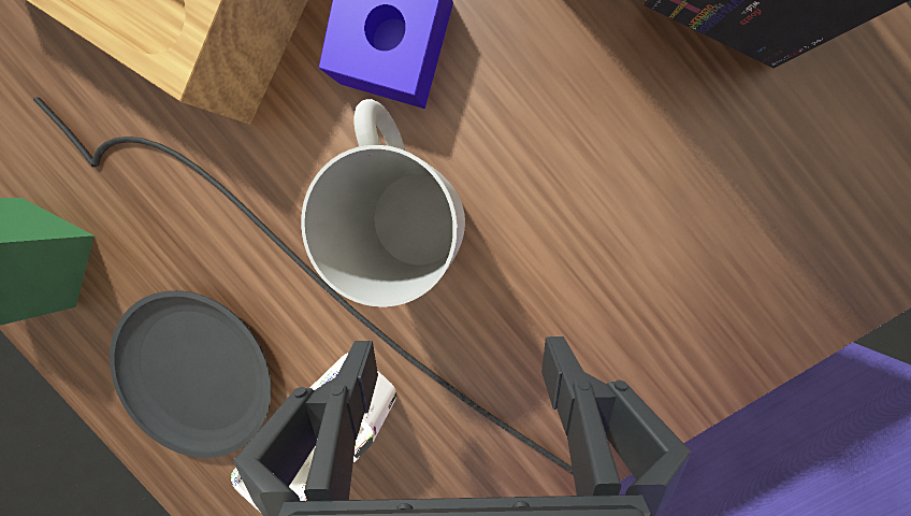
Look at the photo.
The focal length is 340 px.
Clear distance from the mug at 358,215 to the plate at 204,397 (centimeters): 12
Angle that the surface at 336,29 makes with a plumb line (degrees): 90
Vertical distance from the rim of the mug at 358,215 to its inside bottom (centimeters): 8
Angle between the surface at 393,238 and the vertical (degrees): 90
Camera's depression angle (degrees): 79
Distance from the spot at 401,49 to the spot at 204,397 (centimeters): 30
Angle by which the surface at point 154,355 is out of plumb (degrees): 90
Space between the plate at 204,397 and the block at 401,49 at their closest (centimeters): 18
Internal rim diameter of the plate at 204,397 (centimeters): 13
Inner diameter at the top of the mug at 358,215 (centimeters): 7
